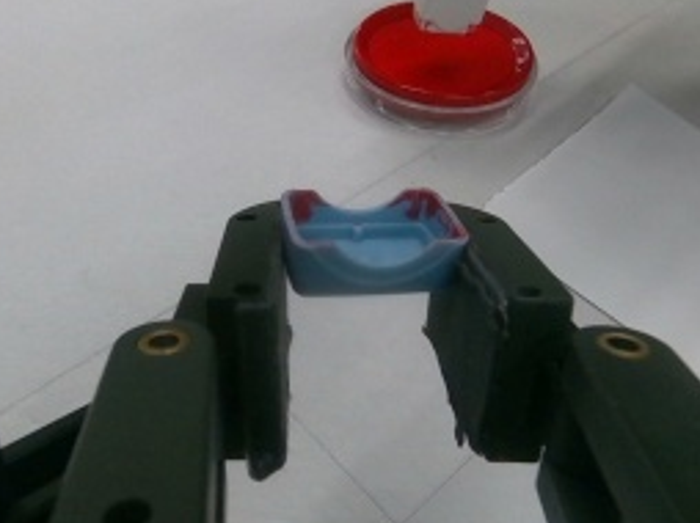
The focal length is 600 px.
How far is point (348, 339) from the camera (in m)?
0.179
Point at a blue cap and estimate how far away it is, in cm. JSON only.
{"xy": [370, 240], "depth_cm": 10.8}
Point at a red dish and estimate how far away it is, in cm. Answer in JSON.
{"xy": [442, 56], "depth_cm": 24.9}
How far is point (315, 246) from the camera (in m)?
0.104
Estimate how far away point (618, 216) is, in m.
0.212
